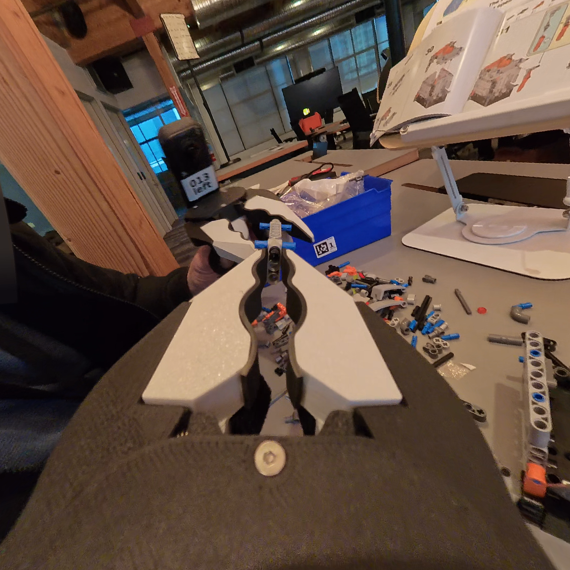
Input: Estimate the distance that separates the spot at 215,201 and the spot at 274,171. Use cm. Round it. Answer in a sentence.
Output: The direct distance between the spot at 215,201 and the spot at 274,171 works out to 144 centimetres.
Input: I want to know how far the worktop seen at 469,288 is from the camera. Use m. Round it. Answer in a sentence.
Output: From the lens, the worktop seen at 469,288 is about 0.34 metres away.
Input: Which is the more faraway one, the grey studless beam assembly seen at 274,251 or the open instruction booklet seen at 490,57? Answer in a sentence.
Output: Depth comparison of the grey studless beam assembly seen at 274,251 and the open instruction booklet seen at 490,57: the farther is the open instruction booklet.
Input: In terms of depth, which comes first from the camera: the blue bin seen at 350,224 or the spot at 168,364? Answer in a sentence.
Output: Comparing the blue bin seen at 350,224 and the spot at 168,364, the smaller distance from the camera belongs to the spot at 168,364.
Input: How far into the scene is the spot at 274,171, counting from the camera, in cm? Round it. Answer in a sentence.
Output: In this image, the depth of the spot at 274,171 is roughly 160 centimetres.
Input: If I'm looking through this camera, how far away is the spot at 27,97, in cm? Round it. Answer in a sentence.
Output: From the viewpoint of this photo, the spot at 27,97 is 52 centimetres away.
